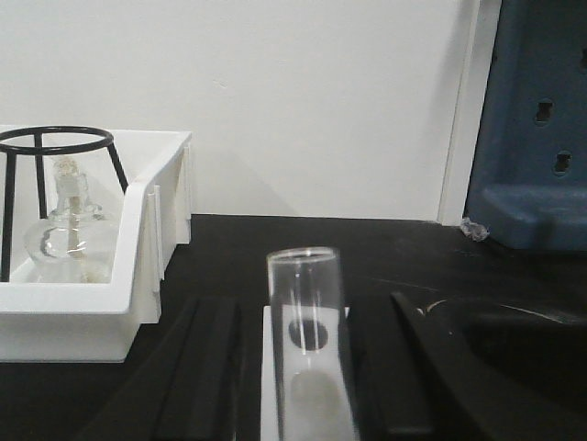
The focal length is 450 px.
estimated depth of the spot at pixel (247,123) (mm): 520
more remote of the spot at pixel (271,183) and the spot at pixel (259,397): spot at pixel (271,183)
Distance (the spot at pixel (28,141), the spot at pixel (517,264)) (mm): 453
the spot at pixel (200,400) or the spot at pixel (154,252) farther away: spot at pixel (154,252)
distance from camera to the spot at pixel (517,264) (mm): 460
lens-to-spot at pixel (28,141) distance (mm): 358
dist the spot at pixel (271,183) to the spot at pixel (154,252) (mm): 247
